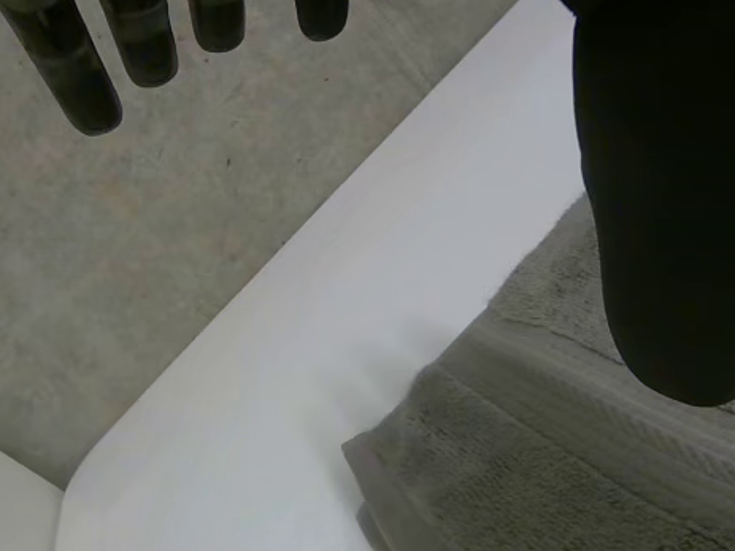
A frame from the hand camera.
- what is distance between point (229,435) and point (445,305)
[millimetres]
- 182 millimetres
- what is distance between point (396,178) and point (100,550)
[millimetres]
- 381 millimetres
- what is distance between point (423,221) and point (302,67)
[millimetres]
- 261 millimetres
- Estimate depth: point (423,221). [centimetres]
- 45.6 centimetres
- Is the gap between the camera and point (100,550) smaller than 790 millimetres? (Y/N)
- Y
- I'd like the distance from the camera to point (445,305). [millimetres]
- 358 millimetres
